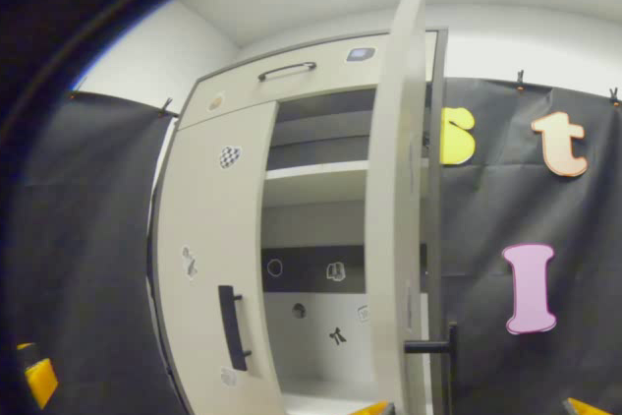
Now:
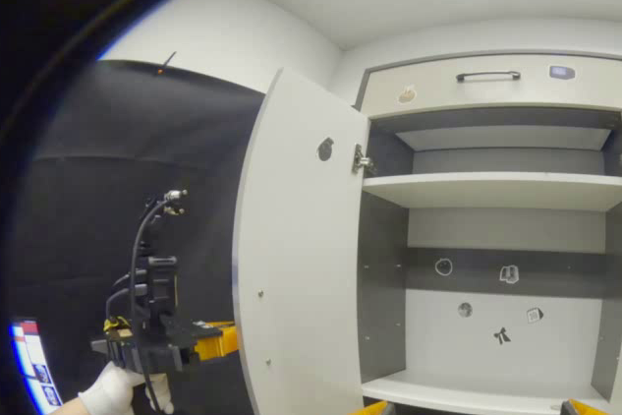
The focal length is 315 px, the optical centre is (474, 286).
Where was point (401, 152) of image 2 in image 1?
hidden
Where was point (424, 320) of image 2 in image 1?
hidden
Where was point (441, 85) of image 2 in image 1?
[246, 86]
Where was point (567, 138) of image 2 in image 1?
hidden
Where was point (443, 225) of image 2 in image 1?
[270, 225]
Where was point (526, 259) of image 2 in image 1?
[349, 254]
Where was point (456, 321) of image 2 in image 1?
[292, 323]
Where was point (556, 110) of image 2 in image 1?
[346, 95]
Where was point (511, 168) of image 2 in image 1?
[333, 160]
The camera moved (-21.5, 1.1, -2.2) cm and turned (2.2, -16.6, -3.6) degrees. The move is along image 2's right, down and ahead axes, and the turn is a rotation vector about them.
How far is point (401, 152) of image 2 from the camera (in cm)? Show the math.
Same point in image 1: hidden, so can't triangulate
Depth ≈ 72.2 cm
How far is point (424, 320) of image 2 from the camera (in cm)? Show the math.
Same point in image 1: hidden, so can't triangulate
Depth ≈ 88.3 cm
